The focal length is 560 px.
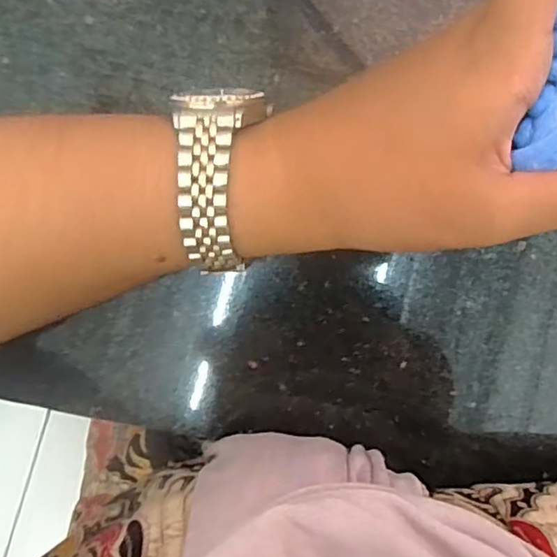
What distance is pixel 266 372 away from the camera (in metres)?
0.23

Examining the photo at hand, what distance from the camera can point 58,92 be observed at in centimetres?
22.8

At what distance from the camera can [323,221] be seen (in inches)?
6.69

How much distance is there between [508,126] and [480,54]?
22mm

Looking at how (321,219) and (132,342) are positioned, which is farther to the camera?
(132,342)

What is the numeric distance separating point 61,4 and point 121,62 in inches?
1.28

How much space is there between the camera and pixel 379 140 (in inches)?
6.09

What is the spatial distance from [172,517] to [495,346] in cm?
13.7

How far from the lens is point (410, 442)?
236 mm

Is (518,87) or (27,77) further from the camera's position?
(27,77)

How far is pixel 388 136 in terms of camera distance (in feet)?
0.50

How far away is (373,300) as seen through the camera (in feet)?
0.76

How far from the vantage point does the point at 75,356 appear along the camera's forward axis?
0.24 m

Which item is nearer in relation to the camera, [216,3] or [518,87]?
[518,87]

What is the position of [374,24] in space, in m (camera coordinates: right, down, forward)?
(0.040, -0.107, 0.221)

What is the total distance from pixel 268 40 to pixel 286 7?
1.6 centimetres

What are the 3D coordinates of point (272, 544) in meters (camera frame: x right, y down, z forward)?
(0.000, 0.067, 0.156)

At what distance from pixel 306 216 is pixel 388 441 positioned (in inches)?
4.53

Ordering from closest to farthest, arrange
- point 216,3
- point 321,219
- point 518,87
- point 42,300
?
point 518,87 < point 321,219 < point 42,300 < point 216,3

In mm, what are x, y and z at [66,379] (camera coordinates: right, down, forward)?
(-78, 36, 237)

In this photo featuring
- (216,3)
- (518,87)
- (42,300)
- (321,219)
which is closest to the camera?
(518,87)

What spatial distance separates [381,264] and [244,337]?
62 mm

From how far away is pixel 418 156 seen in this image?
0.494 feet
